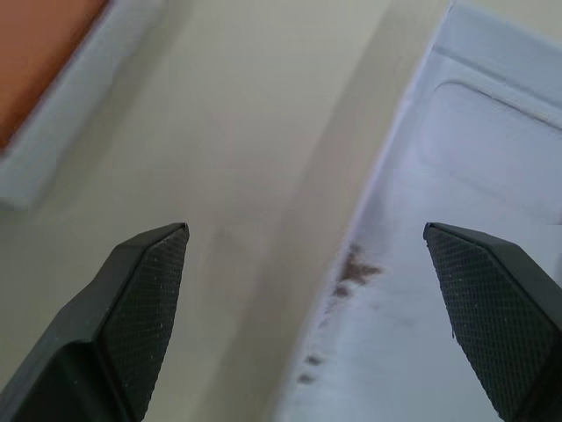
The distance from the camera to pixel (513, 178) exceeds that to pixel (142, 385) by 7.3 centimetres.
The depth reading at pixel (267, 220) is 12.5 centimetres.
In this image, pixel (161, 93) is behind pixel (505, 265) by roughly 6.3 centimetres.
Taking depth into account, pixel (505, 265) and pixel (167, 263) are 7.5 centimetres apart.
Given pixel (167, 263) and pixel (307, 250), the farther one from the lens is pixel (307, 250).
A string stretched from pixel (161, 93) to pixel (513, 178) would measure 14.5 centimetres.
